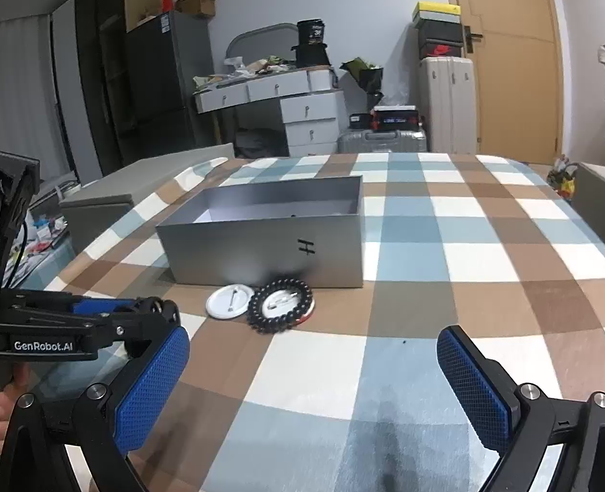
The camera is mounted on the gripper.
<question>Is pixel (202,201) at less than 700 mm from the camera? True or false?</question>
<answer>True.</answer>
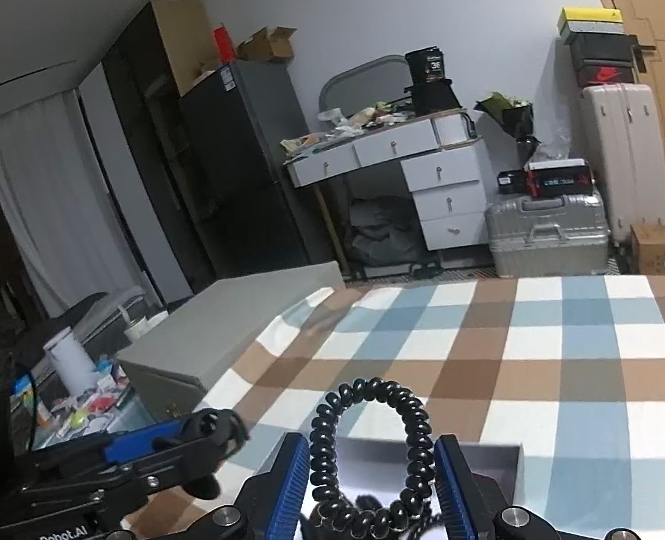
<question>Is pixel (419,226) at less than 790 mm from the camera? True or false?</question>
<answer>False.</answer>
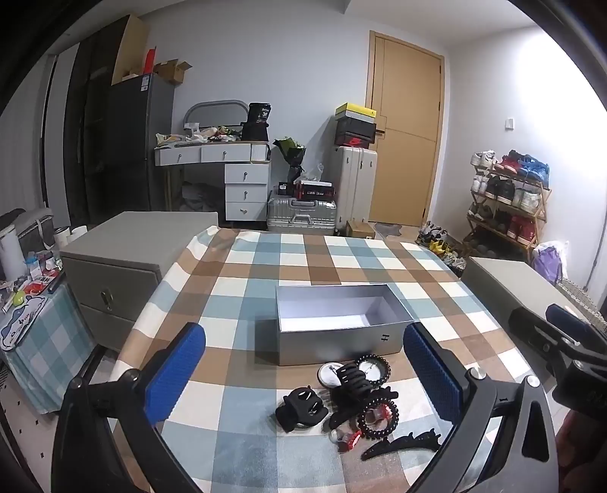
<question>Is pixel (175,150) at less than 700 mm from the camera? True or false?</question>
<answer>False.</answer>
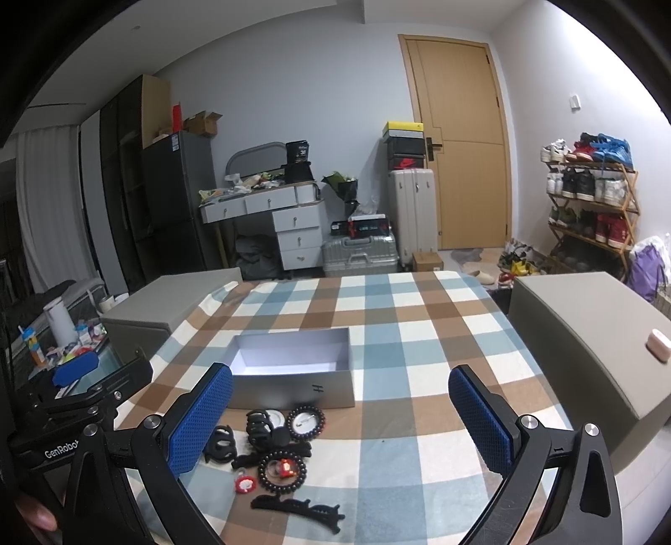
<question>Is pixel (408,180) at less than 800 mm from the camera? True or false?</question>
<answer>False.</answer>
